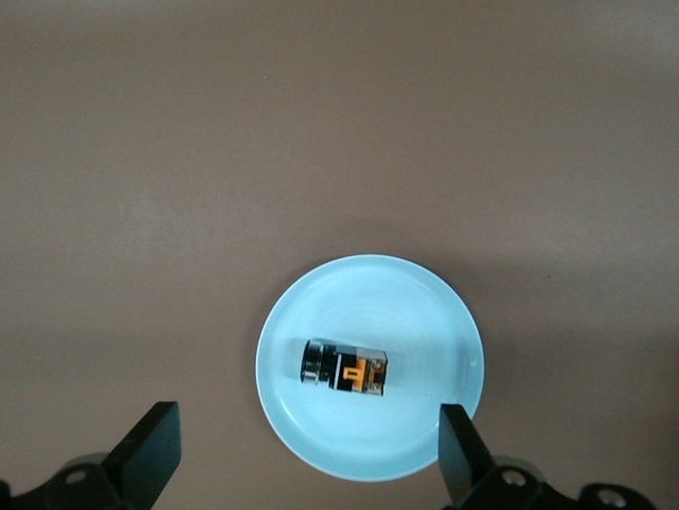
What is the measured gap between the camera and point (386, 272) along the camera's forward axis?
1.207 ft

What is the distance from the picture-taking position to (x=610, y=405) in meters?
0.38

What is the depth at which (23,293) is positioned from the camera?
1.231ft

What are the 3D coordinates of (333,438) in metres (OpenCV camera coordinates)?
(-0.005, 0.156, 0.372)

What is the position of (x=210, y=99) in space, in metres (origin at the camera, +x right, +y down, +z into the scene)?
(-0.109, -0.132, 0.375)

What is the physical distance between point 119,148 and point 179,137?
52 millimetres

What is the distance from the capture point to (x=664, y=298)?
14.83 inches

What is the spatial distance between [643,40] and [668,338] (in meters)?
0.26

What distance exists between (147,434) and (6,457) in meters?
0.36

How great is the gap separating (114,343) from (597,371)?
1.370 ft

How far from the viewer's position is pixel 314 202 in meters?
0.38

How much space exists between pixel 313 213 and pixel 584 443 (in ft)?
1.01

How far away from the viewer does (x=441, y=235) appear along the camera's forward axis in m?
0.38

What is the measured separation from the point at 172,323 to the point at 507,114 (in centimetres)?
33.8

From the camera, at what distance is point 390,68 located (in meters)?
0.38

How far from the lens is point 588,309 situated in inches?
14.84

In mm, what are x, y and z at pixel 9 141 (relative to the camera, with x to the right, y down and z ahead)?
(-283, -97, 374)

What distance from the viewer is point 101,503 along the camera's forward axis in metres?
0.09
